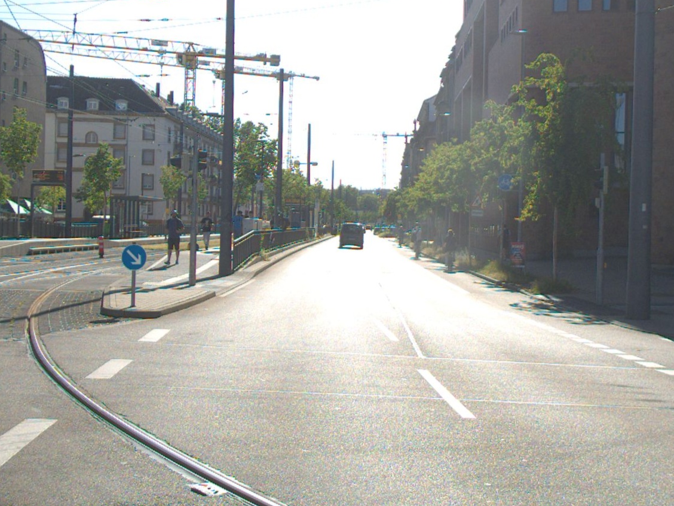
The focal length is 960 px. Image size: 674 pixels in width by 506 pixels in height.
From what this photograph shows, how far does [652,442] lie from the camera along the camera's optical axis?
763 centimetres

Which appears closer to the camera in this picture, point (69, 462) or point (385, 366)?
point (69, 462)

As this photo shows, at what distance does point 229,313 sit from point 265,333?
131 inches

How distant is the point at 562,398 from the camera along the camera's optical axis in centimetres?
979

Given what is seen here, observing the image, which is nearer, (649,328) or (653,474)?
(653,474)

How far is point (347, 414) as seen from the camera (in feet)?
27.5

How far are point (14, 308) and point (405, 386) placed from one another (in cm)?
1081

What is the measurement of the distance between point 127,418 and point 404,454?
2.48 metres

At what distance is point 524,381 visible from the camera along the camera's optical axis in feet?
36.5

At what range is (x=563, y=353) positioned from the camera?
14000mm

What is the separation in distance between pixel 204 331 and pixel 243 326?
1.00m

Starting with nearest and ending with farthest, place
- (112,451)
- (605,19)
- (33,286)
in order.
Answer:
1. (112,451)
2. (33,286)
3. (605,19)

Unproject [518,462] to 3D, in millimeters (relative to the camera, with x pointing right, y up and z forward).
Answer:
(1271, -1393, 6826)

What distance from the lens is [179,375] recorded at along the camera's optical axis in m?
10.6

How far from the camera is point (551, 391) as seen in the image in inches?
402

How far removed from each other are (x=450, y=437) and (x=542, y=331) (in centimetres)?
1018

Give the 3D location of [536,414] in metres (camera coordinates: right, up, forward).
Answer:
(1.80, -1.38, 8.76)

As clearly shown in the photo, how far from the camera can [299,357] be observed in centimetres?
1226

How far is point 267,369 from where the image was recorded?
11.2 m

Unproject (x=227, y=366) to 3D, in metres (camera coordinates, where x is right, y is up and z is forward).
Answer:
(-1.28, -1.26, 11.34)

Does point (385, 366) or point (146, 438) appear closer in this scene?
point (146, 438)

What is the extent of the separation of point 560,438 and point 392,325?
31.1 feet

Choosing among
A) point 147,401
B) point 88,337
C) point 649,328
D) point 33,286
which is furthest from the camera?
point 33,286
